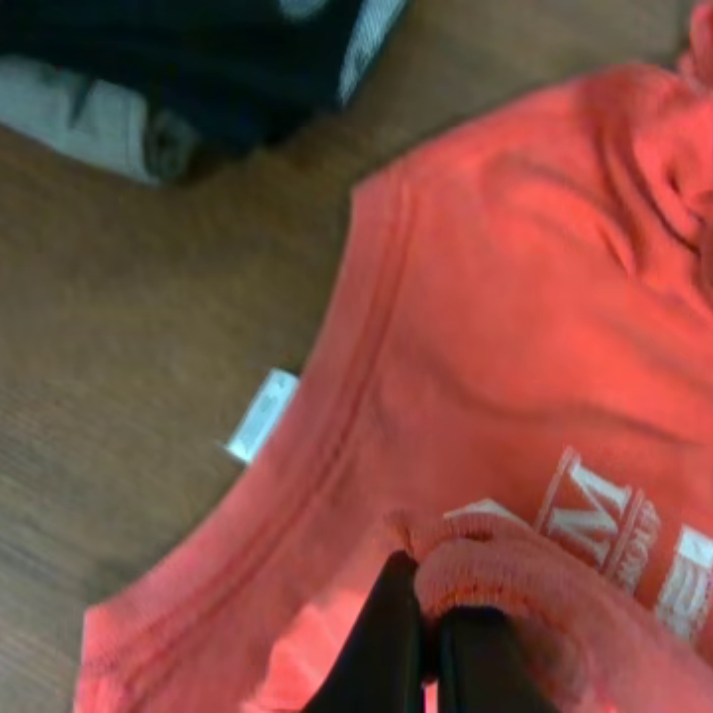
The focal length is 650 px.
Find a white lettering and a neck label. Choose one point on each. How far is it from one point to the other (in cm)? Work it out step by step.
White lettering: pixel (607, 533), depth ≈ 23.0 cm
Neck label: pixel (262, 414), depth ≈ 23.0 cm
Difference across the image ≈ 13.0 cm
Depth difference = 23.0 - 23.0 = 0.0 cm
Total distance = √(difference across the image² + depth difference²) = √(13.0² + 0.0²) = 13.0 cm
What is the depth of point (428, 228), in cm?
25.5
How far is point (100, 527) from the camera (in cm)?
21.3
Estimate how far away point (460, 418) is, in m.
0.237
